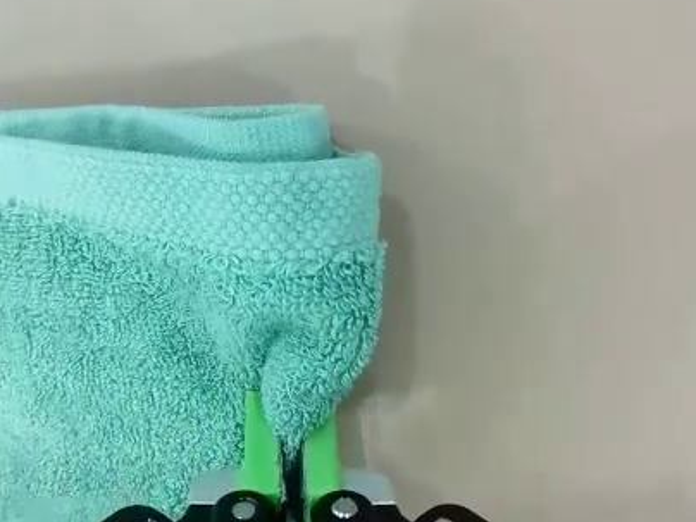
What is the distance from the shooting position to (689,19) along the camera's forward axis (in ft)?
0.44

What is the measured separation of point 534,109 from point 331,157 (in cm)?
5.5

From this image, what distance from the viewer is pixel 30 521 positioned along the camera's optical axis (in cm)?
15.5

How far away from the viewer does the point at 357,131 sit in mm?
152

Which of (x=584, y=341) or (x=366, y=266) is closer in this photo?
(x=366, y=266)

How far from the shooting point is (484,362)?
161mm

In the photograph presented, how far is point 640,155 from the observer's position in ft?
0.47

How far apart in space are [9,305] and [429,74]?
12.2 centimetres

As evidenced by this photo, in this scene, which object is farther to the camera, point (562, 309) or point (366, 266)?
point (562, 309)

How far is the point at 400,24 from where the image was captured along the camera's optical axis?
0.14m

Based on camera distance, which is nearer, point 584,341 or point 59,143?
point 59,143

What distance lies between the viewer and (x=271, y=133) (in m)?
0.12

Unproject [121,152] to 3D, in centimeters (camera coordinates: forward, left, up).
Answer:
(12.5, 4.8, 2.3)

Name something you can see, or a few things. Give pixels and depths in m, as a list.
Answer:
- folded mint green towel (90, 336): 0.143 m

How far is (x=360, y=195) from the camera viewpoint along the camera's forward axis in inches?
4.83

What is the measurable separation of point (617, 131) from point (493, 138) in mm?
32

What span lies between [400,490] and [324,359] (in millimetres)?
67

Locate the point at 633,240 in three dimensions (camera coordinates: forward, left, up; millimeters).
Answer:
(148, -73, 5)
